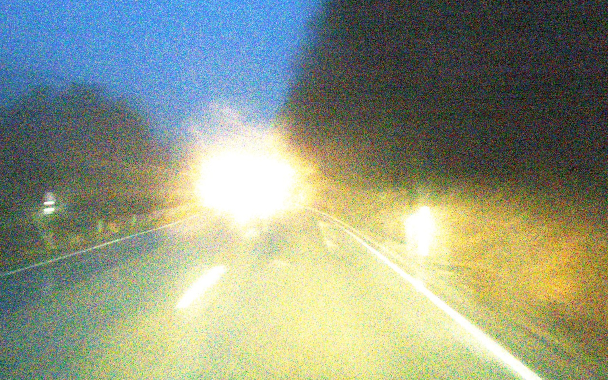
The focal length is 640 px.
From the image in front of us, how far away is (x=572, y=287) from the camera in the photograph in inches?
345

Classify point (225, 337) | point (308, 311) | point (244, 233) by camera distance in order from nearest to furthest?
1. point (225, 337)
2. point (308, 311)
3. point (244, 233)

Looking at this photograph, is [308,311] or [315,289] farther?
[315,289]

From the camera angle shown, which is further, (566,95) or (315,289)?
(566,95)

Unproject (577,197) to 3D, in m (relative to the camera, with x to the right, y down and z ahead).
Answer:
(5.63, 0.15, 13.11)

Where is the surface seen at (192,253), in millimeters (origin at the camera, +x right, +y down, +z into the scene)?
(-2493, 1349, 14463)

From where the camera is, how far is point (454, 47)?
2365cm

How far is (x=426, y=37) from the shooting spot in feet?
85.8

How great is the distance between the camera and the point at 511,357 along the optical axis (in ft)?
19.6

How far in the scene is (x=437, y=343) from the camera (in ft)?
21.2

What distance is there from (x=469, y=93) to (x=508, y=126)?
5.14 meters

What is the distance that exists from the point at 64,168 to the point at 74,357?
1070 cm

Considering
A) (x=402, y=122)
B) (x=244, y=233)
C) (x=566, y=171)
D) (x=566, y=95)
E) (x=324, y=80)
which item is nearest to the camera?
(x=566, y=171)

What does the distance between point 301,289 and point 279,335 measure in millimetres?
2942

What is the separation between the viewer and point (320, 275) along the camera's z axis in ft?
36.8

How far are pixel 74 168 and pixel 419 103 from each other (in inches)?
718

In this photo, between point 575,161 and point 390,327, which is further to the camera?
point 575,161

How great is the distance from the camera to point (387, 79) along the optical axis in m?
33.8

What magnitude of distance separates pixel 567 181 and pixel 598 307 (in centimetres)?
715

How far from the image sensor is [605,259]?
29.8 ft

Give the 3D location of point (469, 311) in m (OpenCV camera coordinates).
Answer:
(2.03, 1.42, 7.85)

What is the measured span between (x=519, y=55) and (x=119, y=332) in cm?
1450

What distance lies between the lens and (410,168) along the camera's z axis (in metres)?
30.8
